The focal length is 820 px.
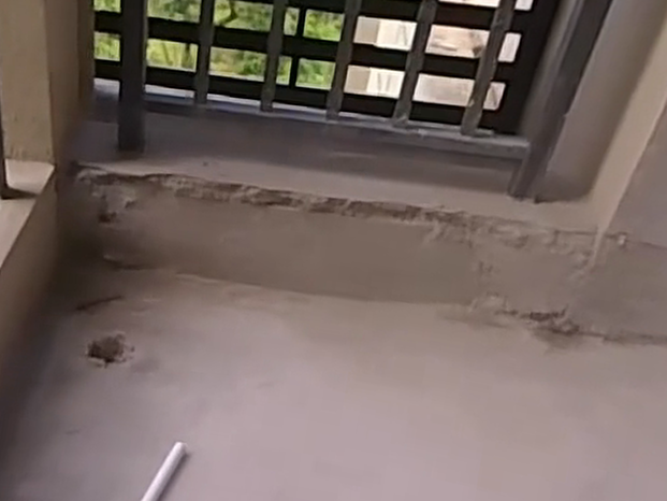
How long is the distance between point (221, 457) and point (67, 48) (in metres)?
0.782

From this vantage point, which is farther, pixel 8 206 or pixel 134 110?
pixel 134 110

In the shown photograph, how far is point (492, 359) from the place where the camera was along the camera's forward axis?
158.6 centimetres

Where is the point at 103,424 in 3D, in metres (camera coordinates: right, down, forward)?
(-0.366, 0.275, 1.252)

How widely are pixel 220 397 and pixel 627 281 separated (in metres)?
0.762

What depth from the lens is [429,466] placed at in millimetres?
1286

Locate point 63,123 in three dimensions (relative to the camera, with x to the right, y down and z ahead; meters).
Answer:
(-0.508, -0.240, 1.510)

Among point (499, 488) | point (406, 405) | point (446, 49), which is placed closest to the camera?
point (499, 488)

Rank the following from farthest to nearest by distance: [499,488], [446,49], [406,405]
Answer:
[446,49] > [406,405] > [499,488]

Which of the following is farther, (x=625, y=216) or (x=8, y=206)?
(x=625, y=216)

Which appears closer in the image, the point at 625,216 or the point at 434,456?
the point at 434,456

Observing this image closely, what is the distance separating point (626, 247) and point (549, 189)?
0.169 m

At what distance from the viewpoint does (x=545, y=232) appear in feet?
5.148

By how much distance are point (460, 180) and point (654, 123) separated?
1.058 ft

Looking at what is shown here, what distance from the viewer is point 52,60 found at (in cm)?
139.8

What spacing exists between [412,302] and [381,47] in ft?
1.554

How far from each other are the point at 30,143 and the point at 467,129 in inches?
30.92

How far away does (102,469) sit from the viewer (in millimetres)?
1178

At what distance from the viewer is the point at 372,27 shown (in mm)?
1498

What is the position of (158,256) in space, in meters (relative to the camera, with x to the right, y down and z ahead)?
(-0.355, 0.012, 1.627)

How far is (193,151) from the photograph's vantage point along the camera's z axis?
158.1 cm

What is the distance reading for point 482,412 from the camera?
4.790 feet

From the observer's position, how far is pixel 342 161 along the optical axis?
1.586 m
